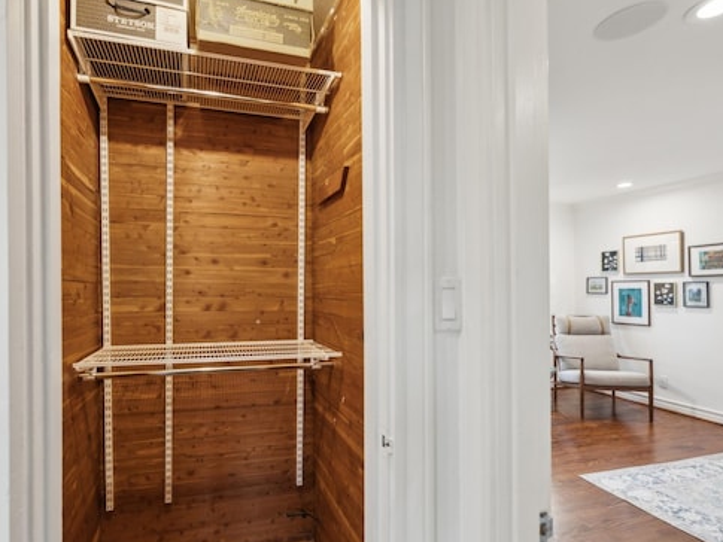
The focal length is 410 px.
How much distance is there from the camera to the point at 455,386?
0.88 m

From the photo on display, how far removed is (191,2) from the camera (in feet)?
5.75

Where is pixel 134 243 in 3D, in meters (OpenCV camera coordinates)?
(-0.99, -0.12, 1.76)

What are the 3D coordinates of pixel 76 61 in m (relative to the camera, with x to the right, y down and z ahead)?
(-0.97, -0.71, 1.37)

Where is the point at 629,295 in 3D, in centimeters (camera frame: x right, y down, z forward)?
(326, 30, 513)

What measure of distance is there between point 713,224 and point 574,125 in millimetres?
2539

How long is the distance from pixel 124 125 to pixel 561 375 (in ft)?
16.0

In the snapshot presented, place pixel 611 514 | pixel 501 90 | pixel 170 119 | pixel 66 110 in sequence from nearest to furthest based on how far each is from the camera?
pixel 501 90, pixel 66 110, pixel 170 119, pixel 611 514

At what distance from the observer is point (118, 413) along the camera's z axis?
1.74 m

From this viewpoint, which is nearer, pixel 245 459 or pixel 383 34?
pixel 383 34

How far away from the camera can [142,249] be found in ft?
5.82

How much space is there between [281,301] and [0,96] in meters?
1.49

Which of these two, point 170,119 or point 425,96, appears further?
point 170,119

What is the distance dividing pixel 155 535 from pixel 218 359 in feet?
2.91

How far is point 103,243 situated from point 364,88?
1.30 m

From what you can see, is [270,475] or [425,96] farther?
[270,475]

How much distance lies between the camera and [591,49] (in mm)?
2052

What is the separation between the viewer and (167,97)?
5.78ft

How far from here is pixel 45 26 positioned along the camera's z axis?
29.4 inches

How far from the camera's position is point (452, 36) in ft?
2.97

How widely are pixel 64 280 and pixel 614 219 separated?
19.3 ft

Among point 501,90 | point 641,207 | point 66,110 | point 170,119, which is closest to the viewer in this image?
point 501,90

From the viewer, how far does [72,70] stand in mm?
1318
